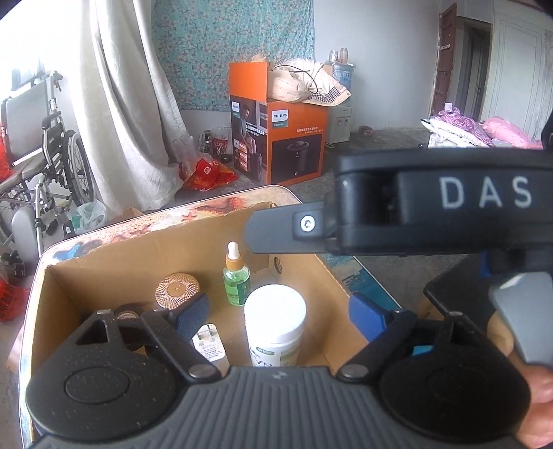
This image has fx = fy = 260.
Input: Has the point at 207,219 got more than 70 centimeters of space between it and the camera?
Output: No
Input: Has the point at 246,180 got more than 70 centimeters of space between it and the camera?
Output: Yes
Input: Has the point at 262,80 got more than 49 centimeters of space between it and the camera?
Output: Yes
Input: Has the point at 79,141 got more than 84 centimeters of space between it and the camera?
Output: Yes
